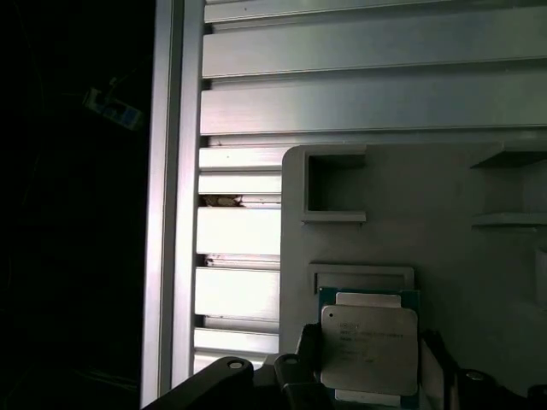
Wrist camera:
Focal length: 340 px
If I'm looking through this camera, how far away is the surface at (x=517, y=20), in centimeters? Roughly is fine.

19

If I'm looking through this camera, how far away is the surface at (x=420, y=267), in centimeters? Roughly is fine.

19

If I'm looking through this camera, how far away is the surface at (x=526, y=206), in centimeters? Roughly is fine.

17

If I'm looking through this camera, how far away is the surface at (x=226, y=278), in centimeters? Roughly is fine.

22

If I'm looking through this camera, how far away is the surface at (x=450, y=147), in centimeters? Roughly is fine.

19

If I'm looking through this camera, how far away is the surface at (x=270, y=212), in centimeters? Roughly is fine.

21

